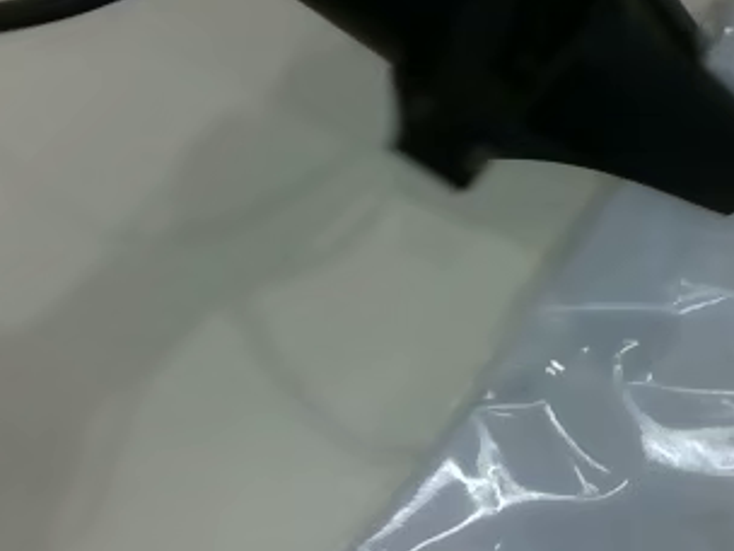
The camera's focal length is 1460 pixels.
Q1. Which is at a greater distance from the camera, pixel 549,470 or pixel 146,298?
A. pixel 549,470
B. pixel 146,298
A1. B. pixel 146,298

Q2. Give me the range from the camera to pixel 312,259.
A. 6 centimetres
B. 25 centimetres
C. 48 centimetres
D. 12 centimetres
A2. C. 48 centimetres

Q3. Distance of pixel 155,515 from the lens?
A. 464 centimetres
B. 46 centimetres
C. 100 centimetres
D. 216 centimetres
A3. B. 46 centimetres

Q4. What's the distance from my viewpoint to pixel 179,136?
A. 31 centimetres
B. 54 centimetres
A4. B. 54 centimetres

Q5. Depth reading at pixel 76,332?
A. 52 centimetres
B. 16 centimetres
C. 29 centimetres
D. 92 centimetres
A5. A. 52 centimetres

Q6. Depth to pixel 117,494, please.
A. 31 centimetres
B. 21 centimetres
C. 48 centimetres
D. 13 centimetres
A6. C. 48 centimetres

Q7. From pixel 179,136, how far is pixel 549,470?
A. 10 centimetres
B. 21 centimetres
A7. B. 21 centimetres

